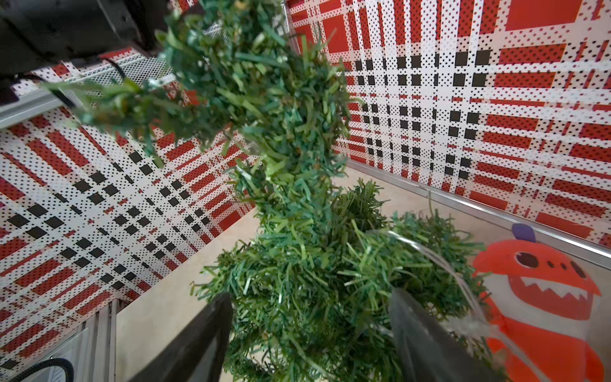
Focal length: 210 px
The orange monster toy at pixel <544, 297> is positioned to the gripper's right.
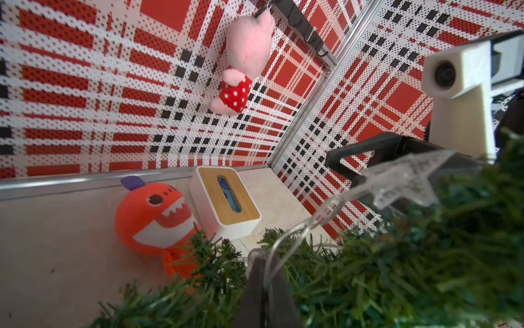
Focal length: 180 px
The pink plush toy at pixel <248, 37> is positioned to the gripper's left.
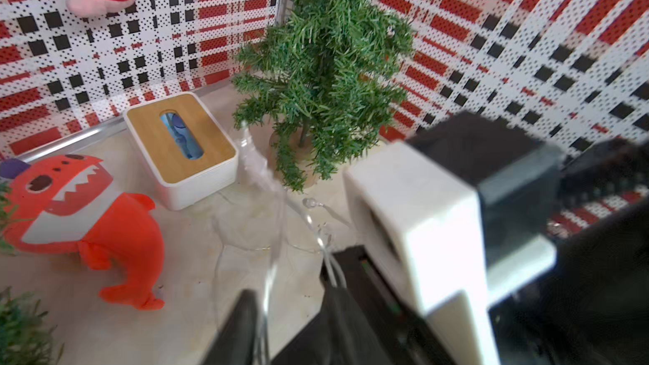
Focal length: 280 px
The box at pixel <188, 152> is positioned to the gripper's left.
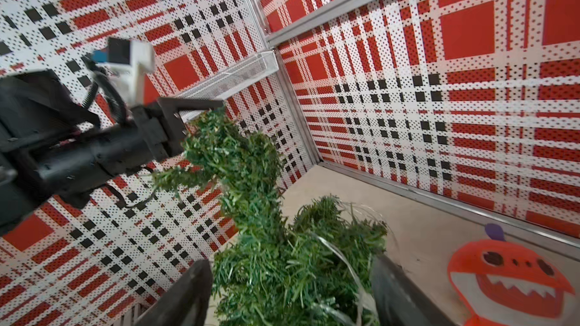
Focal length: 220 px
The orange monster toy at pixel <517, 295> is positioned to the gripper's right.
